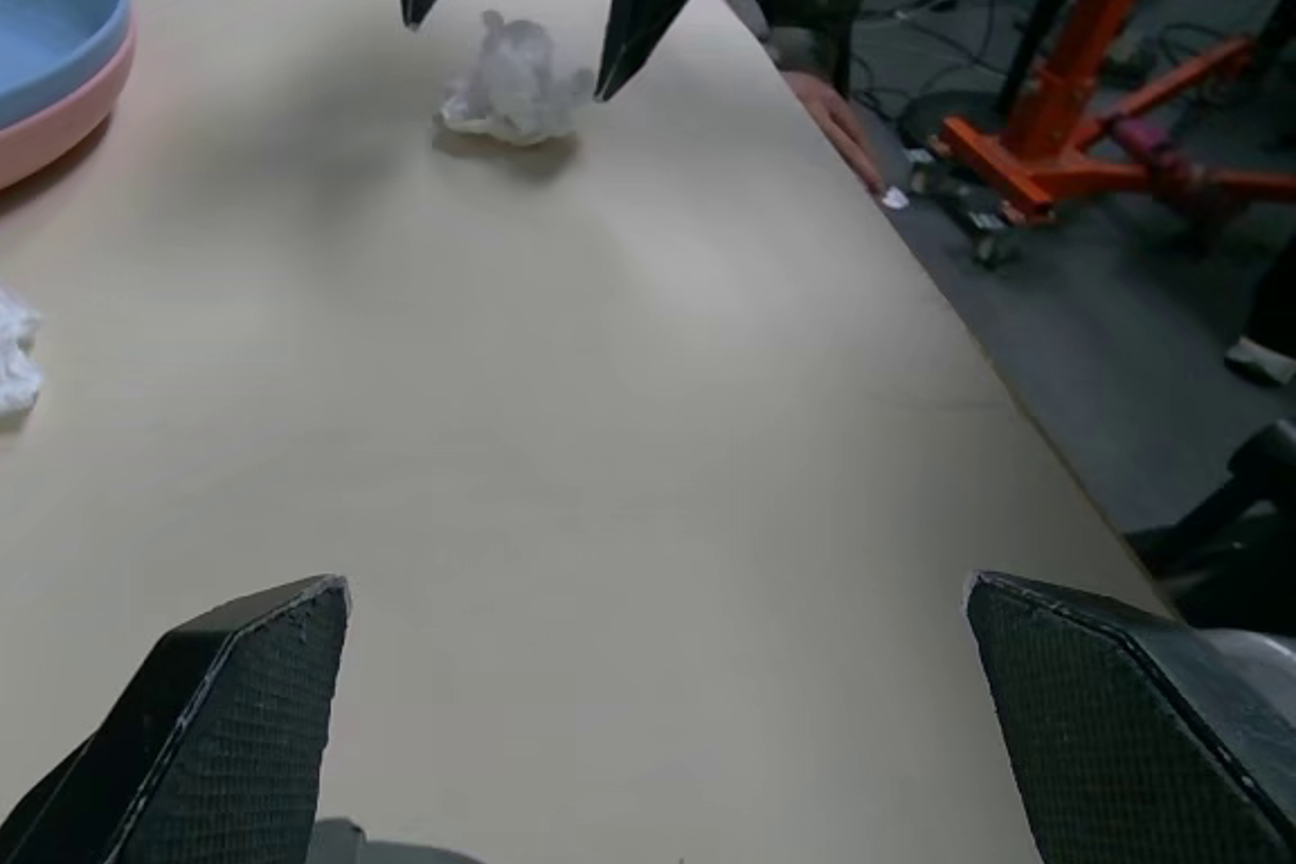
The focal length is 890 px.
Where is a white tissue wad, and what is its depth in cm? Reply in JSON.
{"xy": [514, 97], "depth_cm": 29.5}
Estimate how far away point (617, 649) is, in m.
0.172
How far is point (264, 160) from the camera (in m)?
0.287
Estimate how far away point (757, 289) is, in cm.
25.5
